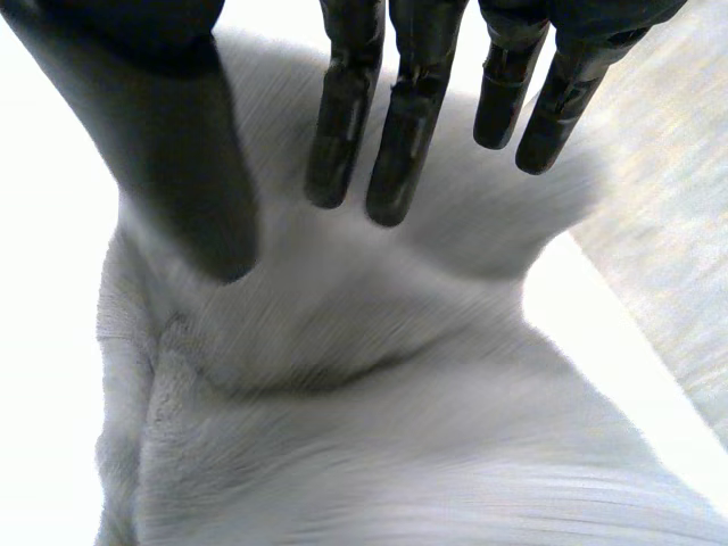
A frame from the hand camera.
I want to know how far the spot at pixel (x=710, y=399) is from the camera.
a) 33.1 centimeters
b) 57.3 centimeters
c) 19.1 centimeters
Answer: b) 57.3 centimeters
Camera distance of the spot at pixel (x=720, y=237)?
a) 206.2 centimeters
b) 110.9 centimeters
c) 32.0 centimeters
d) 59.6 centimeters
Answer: d) 59.6 centimeters
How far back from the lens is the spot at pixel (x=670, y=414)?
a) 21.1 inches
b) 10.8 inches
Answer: a) 21.1 inches
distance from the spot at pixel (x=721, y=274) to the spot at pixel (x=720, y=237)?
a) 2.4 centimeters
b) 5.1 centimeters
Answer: b) 5.1 centimeters
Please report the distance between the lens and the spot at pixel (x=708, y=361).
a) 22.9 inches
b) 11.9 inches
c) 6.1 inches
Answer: a) 22.9 inches
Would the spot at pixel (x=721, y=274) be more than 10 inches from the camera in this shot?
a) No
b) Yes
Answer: b) Yes
